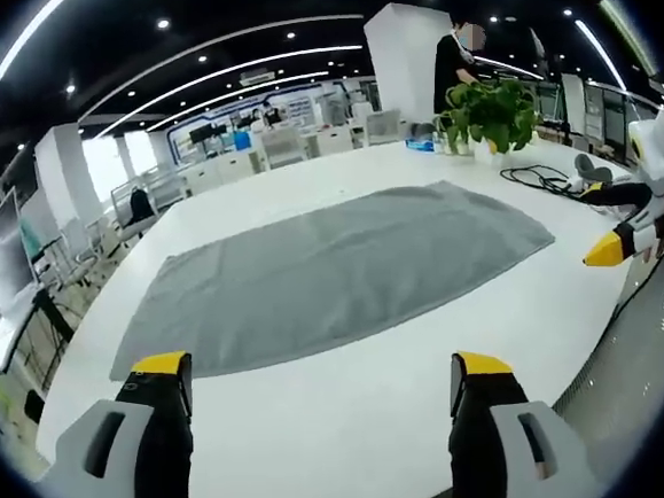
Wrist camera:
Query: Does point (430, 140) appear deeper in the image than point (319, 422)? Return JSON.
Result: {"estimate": true}
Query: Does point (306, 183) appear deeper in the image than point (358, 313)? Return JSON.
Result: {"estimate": true}
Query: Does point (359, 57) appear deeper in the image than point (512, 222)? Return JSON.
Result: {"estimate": true}
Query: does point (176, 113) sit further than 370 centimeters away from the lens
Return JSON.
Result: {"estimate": true}
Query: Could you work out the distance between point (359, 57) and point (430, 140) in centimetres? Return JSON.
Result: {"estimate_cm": 633.1}
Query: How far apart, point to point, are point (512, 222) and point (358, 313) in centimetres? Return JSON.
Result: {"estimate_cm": 33.9}
